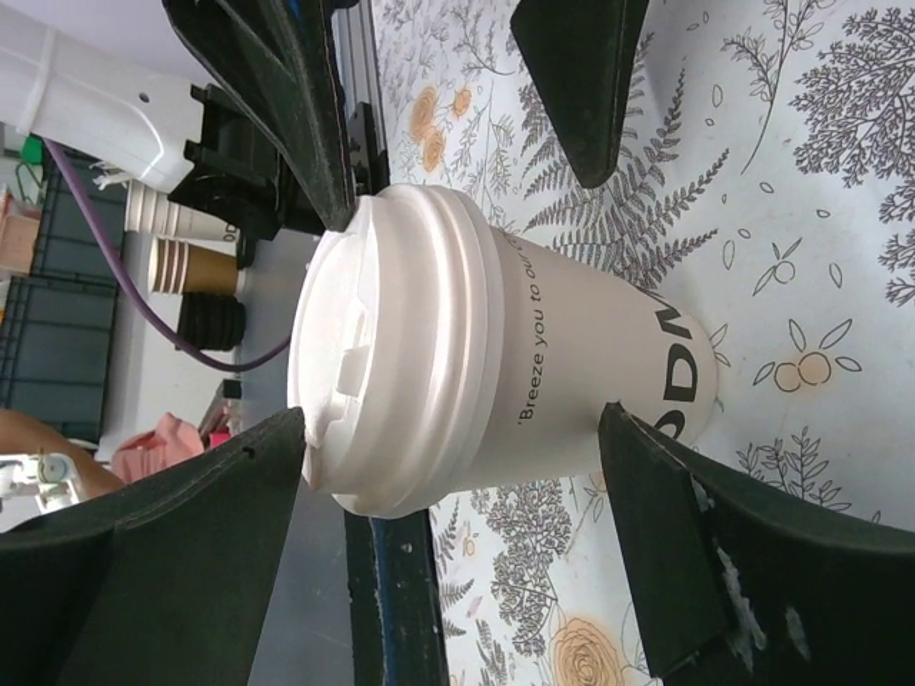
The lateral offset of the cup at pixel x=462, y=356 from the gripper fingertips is 0.2 cm right.
